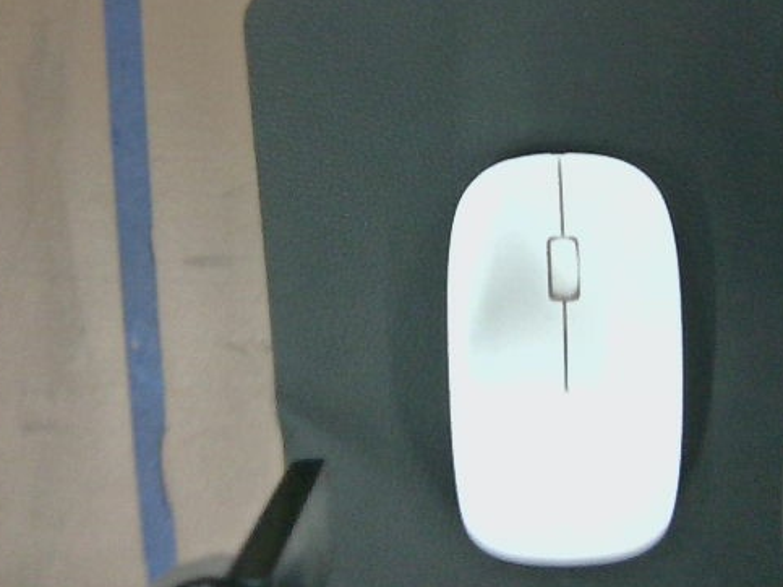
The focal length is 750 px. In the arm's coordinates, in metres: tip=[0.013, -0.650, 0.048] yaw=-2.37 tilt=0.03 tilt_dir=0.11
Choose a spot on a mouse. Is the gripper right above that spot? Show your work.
Mouse: pixel (564, 289)
Where the gripper would land: (549, 427)
Error right in the picture ≈ 0.004 m
Error up in the picture ≈ 0.035 m
Picture right, in the arm's axes = (cos(yaw), sin(yaw)) = (cos(-2.37), sin(-2.37)) = (-0.717, -0.697)
Picture up, in the arm's axes = (-sin(yaw), cos(yaw)) = (0.697, -0.717)
Move = error right · picture right + error up · picture up = 0.004 · (-0.717, -0.697) + 0.035 · (0.697, -0.717) = (0.022, -0.028) m
New position = tip + move = (0.013, -0.650) + (0.022, -0.028) = (0.035, -0.678) m
Distance to move = √(0.022² + (-0.028)²) = 0.036 m
Lined up (within 0.02 m)? 0.036 ≥ 0.02, so no
